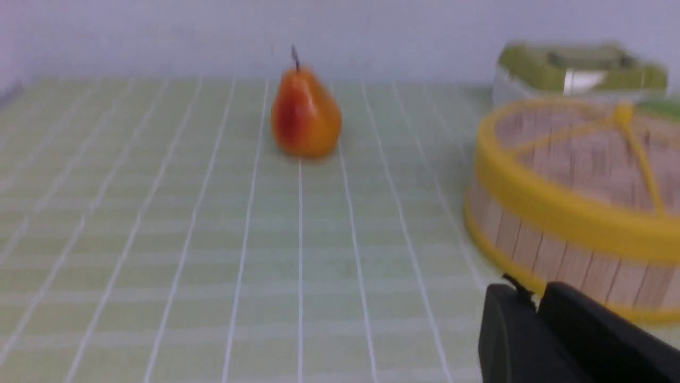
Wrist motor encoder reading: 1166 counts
I need to know: is the basket located at 532,239 over 60 centimetres from the camera? Return a boolean. false
At what distance from the camera does the point located at 584,154 appear? The camera is 37.2 centimetres from the point located at 584,154.
Relative to point 662,358, how far back does point 162,193 sit? Close to 37.0 centimetres.
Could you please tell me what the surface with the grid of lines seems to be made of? Possibly smooth tiles
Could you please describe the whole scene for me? A reddish-orange, pear-shaped object with a thin stem stands on a pale surface marked with a grid of light lines. On the right is a round container with a yellow rim and base, with a green and white object behind it. Part of a dark gripper shows in the lower right corner.
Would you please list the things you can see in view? Pear-shaped object, round yellow-rimmed container, green and white object, gridded surface, dark gripper
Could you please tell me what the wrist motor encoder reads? The wrist motor encoder reads 1166 counts.
